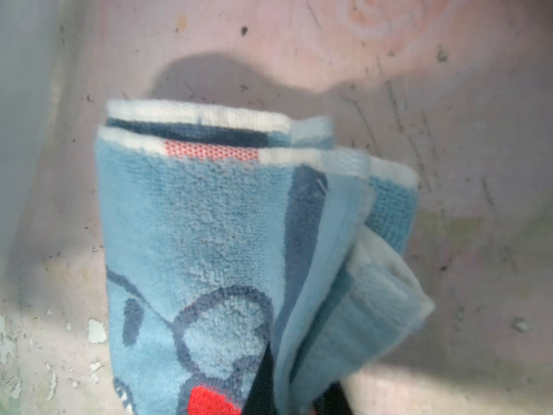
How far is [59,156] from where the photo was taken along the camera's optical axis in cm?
15.9

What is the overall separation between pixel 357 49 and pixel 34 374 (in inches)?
13.05

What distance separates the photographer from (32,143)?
0.170 meters

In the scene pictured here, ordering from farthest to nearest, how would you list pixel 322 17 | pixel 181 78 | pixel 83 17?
pixel 83 17 > pixel 181 78 > pixel 322 17

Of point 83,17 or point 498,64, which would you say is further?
point 83,17

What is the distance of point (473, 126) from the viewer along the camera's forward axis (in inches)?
2.80

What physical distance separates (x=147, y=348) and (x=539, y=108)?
0.592ft

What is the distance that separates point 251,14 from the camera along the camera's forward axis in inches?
3.76

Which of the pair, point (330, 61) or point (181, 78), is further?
point (181, 78)

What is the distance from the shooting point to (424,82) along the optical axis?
7.5cm

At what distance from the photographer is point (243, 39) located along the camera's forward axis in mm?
98

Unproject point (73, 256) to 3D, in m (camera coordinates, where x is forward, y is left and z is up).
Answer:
(0.167, 0.138, -0.031)

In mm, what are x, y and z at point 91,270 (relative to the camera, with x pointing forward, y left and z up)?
(161, 122, -39)

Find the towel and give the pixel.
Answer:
(214,222)

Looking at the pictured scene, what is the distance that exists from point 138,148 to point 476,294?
12.7 centimetres

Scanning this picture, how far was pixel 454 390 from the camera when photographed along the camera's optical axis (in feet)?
0.267

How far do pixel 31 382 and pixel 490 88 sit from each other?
36.7 cm

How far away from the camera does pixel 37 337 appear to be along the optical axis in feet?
0.665
